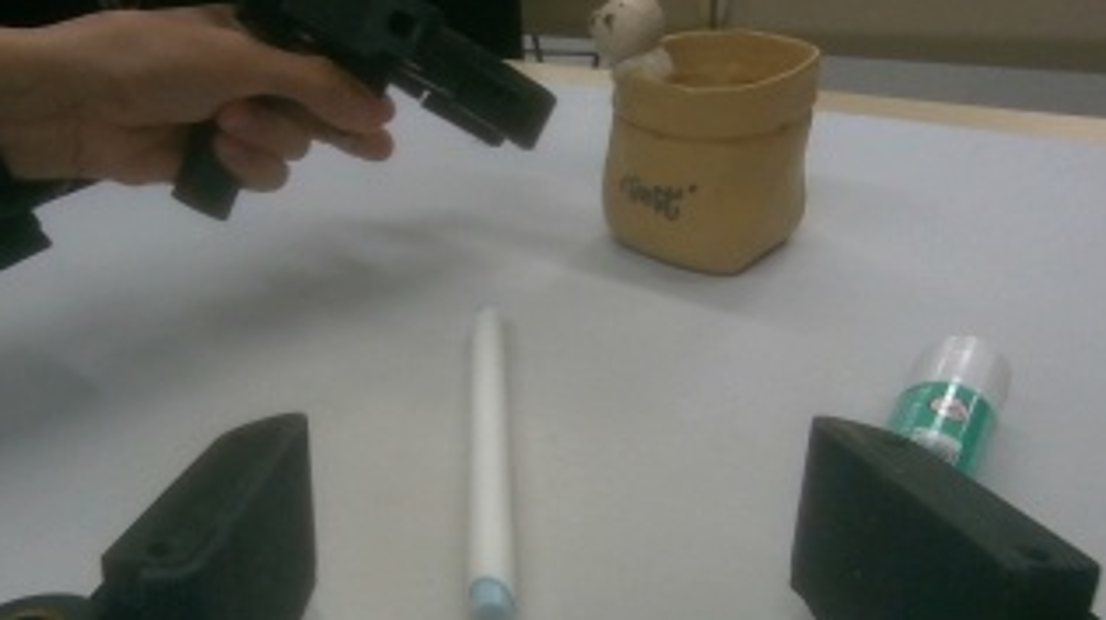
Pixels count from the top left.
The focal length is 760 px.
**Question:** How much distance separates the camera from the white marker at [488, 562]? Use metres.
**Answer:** The white marker at [488, 562] appears at a camera distance of 0.202 metres.

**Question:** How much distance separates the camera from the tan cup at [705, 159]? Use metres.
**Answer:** The tan cup at [705, 159] appears at a camera distance of 0.286 metres.

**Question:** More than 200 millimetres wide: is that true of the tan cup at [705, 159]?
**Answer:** no

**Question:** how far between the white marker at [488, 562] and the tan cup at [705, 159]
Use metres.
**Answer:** The distance from the white marker at [488, 562] to the tan cup at [705, 159] is 0.179 metres.

